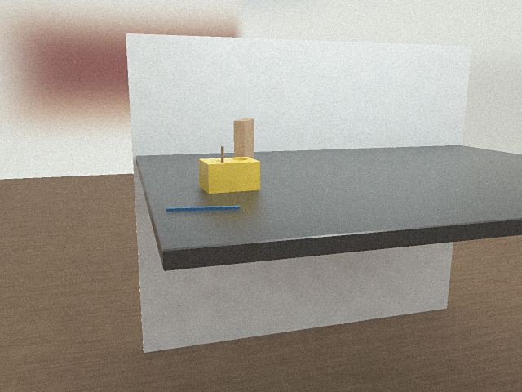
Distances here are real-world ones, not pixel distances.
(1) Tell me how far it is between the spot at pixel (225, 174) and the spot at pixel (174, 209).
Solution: 7.0 inches.
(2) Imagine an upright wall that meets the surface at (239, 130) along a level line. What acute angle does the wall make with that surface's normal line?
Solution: 90°.
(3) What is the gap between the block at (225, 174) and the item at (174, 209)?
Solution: 5.1 inches.
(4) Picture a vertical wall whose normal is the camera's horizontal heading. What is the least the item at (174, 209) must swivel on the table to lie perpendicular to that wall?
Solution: 82°.
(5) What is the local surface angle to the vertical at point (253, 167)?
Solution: 0°.
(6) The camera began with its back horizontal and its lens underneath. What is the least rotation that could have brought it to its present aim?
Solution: 78°.
